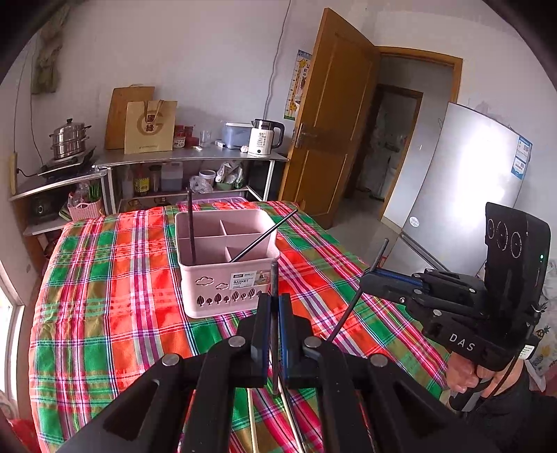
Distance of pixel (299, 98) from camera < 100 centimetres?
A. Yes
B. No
B
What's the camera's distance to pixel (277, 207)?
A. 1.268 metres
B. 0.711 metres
B
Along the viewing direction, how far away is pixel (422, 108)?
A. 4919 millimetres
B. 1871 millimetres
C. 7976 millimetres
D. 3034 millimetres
B
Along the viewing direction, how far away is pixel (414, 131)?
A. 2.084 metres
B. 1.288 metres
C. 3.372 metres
A
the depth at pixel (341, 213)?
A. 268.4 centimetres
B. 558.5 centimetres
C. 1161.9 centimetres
A
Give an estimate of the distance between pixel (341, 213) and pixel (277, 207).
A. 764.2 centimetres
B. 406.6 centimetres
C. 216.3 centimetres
C
